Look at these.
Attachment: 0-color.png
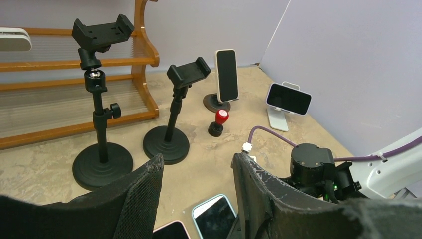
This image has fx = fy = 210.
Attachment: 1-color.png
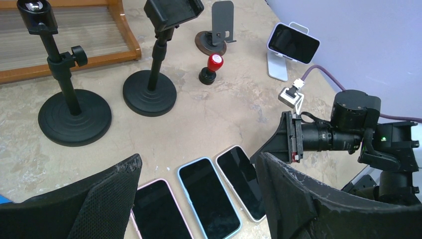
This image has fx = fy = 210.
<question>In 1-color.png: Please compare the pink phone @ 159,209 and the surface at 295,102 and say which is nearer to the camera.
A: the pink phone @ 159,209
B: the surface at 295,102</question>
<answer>A</answer>
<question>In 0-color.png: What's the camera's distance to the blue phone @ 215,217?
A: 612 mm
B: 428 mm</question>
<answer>B</answer>
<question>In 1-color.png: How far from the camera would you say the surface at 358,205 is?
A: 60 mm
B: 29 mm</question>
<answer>A</answer>
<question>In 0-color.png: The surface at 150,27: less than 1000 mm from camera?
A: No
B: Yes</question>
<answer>B</answer>
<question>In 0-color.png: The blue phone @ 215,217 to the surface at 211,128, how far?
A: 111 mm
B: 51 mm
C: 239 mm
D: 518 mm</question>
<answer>C</answer>
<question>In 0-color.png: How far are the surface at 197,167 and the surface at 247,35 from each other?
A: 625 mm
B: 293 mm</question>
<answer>A</answer>
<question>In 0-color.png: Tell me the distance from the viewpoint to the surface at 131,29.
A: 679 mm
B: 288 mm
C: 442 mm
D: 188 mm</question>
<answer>B</answer>
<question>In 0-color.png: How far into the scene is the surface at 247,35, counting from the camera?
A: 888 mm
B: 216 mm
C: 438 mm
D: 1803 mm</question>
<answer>A</answer>
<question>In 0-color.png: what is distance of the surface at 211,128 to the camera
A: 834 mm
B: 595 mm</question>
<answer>B</answer>
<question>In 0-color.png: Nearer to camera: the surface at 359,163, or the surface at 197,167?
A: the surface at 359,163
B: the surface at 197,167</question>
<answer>A</answer>
